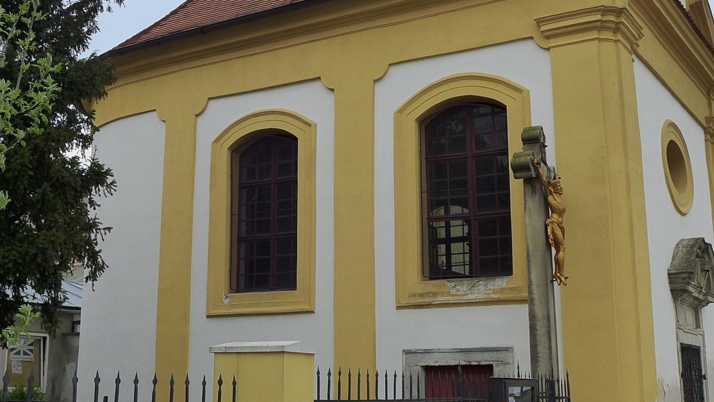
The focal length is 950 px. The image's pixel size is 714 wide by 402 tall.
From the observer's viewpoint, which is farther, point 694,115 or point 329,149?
point 694,115

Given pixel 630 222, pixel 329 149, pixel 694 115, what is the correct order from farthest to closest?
pixel 694 115 → pixel 329 149 → pixel 630 222

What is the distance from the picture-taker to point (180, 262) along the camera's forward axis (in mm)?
14679

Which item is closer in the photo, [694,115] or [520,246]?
[520,246]

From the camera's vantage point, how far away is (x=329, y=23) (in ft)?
45.9

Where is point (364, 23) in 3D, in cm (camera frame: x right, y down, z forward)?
(11, -257, 1371)

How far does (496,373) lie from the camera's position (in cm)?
1174

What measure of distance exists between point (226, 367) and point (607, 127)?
752 centimetres

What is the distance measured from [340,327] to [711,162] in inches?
316

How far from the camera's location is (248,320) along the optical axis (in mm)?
13781

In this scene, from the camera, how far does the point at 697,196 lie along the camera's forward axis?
15.7 metres

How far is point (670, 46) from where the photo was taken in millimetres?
15031

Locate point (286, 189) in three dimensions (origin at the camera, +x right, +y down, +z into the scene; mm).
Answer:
(-1059, -175, 14315)

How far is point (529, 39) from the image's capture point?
12.5 m

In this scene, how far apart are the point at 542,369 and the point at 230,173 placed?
6.20 m

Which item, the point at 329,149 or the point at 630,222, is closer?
the point at 630,222

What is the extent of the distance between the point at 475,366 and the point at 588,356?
4.70 feet

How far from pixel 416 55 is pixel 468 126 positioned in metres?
1.25

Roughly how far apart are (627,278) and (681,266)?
2355 mm

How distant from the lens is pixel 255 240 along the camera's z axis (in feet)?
47.2

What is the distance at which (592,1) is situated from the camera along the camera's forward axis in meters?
12.0

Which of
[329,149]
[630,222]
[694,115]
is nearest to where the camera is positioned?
[630,222]

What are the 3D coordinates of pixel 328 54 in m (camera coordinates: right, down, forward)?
(-0.43, -2.18, 14.02)
